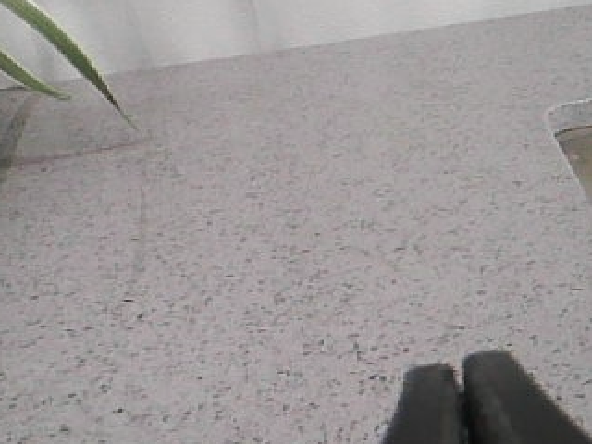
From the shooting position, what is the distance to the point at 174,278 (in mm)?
376

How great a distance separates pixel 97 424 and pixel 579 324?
0.158m

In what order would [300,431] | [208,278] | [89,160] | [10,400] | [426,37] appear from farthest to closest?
[426,37]
[89,160]
[208,278]
[10,400]
[300,431]

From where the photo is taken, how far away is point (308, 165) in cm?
45.4

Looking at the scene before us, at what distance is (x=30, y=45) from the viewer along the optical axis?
2.224ft

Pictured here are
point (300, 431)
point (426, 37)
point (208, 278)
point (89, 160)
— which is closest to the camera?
point (300, 431)

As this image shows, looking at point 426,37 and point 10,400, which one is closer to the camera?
point 10,400

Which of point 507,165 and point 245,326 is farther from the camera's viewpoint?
point 507,165

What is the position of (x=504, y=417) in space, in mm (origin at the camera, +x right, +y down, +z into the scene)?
(23, 21, 98)

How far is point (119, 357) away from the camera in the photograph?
1.079 ft

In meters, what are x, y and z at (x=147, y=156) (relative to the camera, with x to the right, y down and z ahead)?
(-0.081, -0.036, 0.513)

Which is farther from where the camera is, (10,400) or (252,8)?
(252,8)

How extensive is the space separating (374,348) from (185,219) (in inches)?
6.05

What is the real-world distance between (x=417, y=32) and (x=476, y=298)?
0.349 meters

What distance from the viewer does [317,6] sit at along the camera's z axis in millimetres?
631

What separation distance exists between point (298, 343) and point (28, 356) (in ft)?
0.332

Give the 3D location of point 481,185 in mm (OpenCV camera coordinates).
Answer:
(82, -16, 396)

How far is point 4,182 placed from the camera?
517 mm

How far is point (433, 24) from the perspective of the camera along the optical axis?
626 mm

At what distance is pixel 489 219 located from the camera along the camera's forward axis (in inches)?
14.40

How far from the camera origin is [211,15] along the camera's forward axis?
2.120ft

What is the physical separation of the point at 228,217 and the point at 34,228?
0.327 feet

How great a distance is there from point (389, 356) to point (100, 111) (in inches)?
14.12
